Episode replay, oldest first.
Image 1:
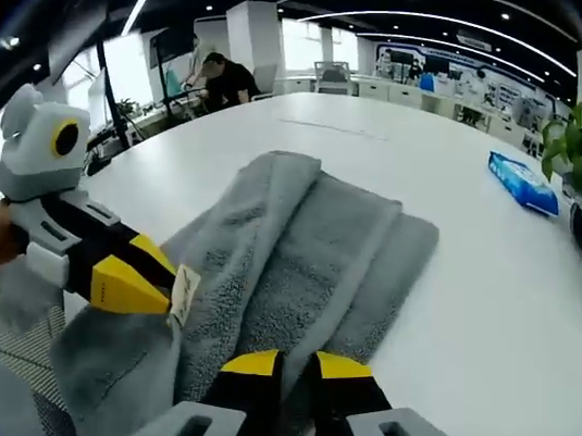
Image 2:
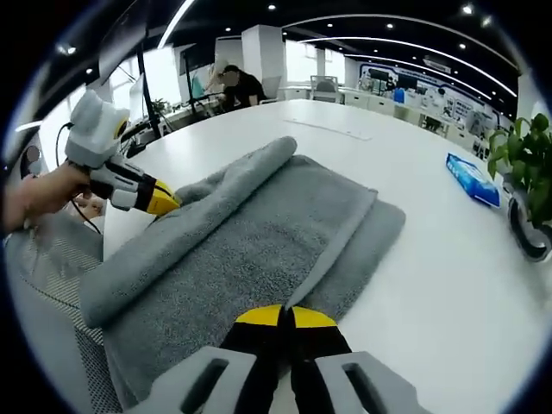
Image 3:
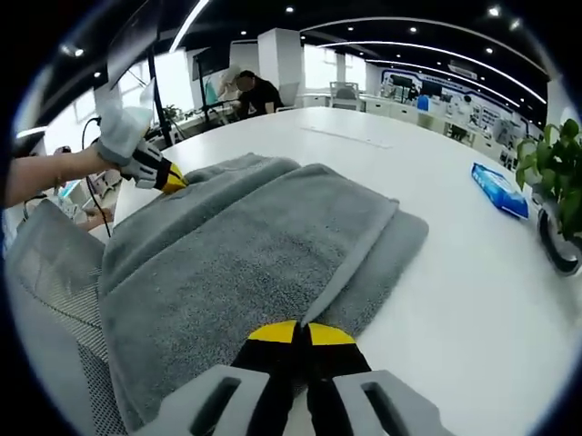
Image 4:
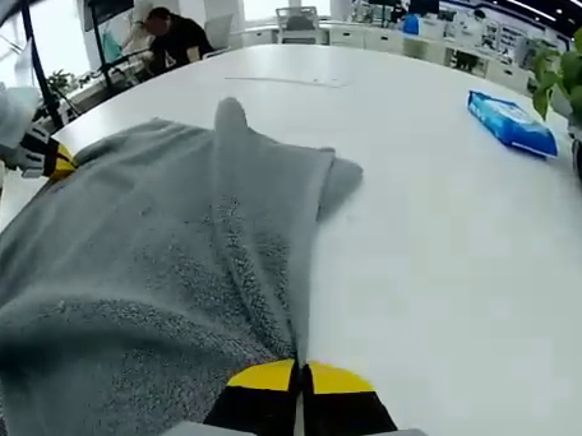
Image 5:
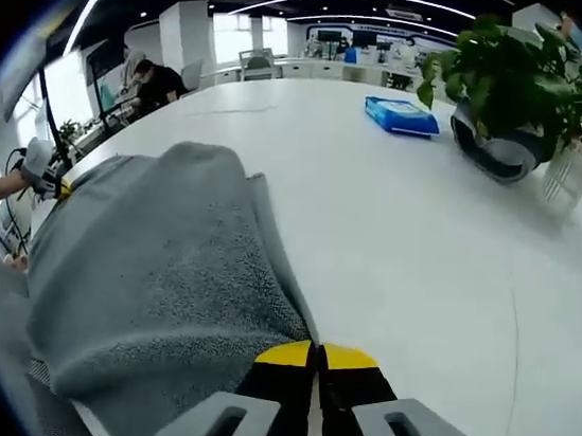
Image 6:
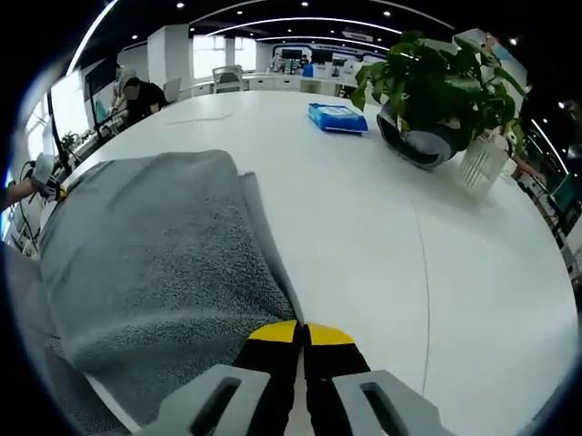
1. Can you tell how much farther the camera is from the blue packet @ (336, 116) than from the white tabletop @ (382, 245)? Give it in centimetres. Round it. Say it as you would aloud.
eighteen centimetres
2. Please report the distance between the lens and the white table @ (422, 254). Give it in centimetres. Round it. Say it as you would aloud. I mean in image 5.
sixteen centimetres
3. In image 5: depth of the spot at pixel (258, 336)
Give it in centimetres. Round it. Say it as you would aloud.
eleven centimetres
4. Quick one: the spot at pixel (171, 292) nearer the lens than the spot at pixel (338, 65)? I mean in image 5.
yes
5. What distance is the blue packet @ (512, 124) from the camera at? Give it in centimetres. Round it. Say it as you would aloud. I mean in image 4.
twenty-seven centimetres
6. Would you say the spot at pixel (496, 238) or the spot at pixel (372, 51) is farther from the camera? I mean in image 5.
the spot at pixel (372, 51)
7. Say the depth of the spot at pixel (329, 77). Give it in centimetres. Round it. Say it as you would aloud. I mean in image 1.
two hundred forty-nine centimetres
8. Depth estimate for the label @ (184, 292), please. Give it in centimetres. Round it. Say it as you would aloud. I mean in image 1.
thirteen centimetres
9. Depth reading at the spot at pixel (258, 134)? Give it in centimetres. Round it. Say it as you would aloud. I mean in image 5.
thirty-six centimetres
